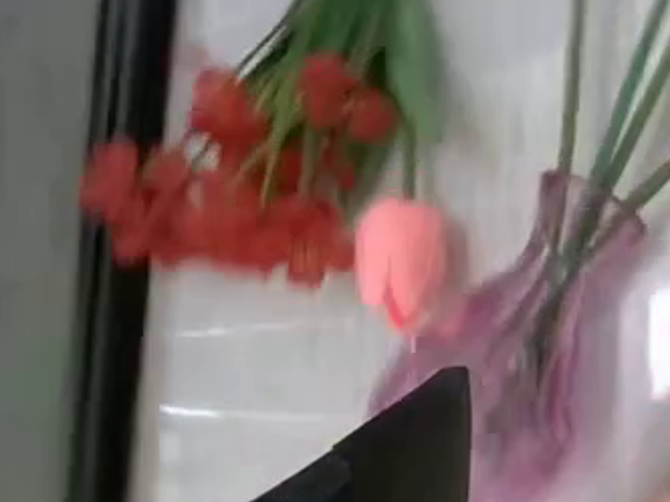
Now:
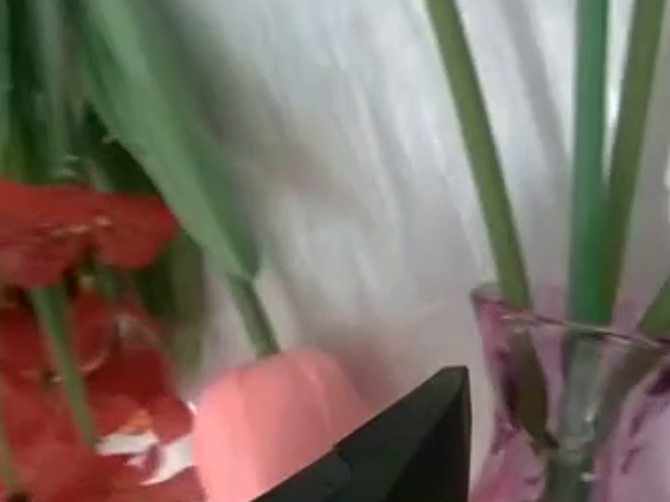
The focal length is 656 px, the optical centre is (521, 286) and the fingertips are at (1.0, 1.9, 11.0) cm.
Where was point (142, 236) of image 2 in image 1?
[374, 123]
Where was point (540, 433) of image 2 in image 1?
[554, 248]
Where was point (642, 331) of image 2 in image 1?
[624, 205]
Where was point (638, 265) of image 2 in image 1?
[627, 180]
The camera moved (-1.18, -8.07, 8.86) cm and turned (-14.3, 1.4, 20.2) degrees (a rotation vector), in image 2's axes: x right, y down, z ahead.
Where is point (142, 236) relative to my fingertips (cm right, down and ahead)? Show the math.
Match in image 1: (374, 123)
Lens distortion: small
Corrected for the turn = (374, 123) rotated by (14.3, -1.4, -20.2) degrees = (261, 8)
Shift in y = 8 − 236 = -228 px
Pixels from centre = 8 − 286 = -278 px
Depth = (focal length × move down − pixels from centre × move ahead) ÷ shift = (656 × (-8.07) − (-278) × 8.86) ÷ (-228) = (-5293.92 − (-2463.08)) ÷ (-228) = -2830.84 ÷ (-228) = 12.4 cm
Right of the camera = (x − centre x) × depth ÷ focal length = (142 − 521) × 12.4 ÷ 656 = -7.2 cm
Down from the camera = (y − centre y) × depth ÷ focal length = (236 − 286) × 12.4 ÷ 656 = -0.9 cm
From the fingertips = (right, down, depth) − fingertips = (-7.2, -0.9, 12.4) − (1.0, 1.9, 11.0) = (-8.2, -2.8, 1.4) cm
Between the fingers? no
